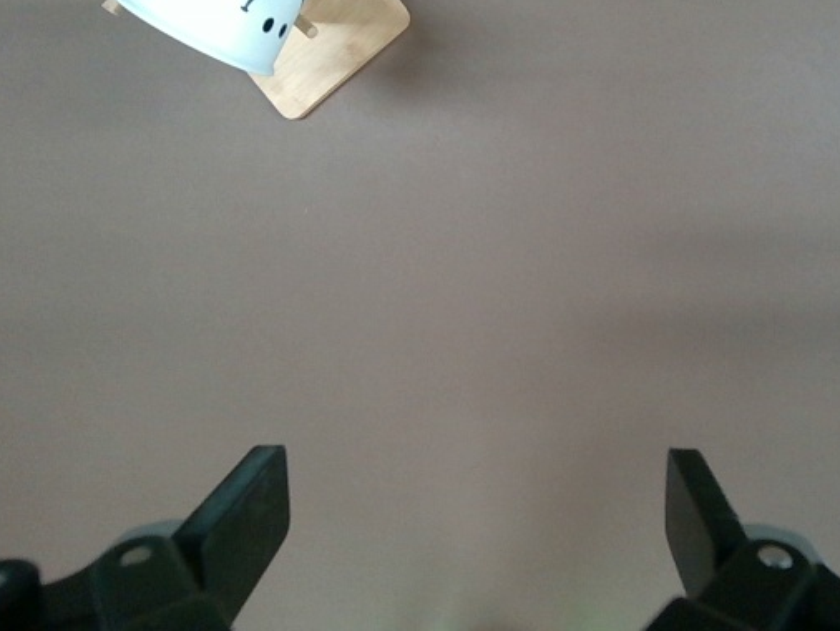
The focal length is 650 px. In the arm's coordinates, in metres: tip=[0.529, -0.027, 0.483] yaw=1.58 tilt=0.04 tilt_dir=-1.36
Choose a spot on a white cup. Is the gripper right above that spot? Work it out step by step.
White cup: pixel (234, 9)
Going straight down, the gripper lands at: (527, 254)
Error right in the picture: about -0.154 m
Error up in the picture: about 0.175 m
Picture right, in the arm's axes = (cos(yaw), sin(yaw)) = (cos(1.58), sin(1.58)) = (-0.009, 1.000)
Picture up, in the arm's axes = (-sin(yaw), cos(yaw)) = (-1.000, -0.009)
Move = error right * picture right + error up * picture up = -0.154 * (-0.009, 1.000) + 0.175 * (-1.000, -0.009) = (-0.174, -0.156) m
New position = tip + move = (0.529, -0.027) + (-0.174, -0.156) = (0.355, -0.183) m
Length of the move = sqrt((-0.174)^2 + (-0.156)^2) = 0.234 m
Lined up (within 0.02 m)? 0.234 >= 0.02, so no
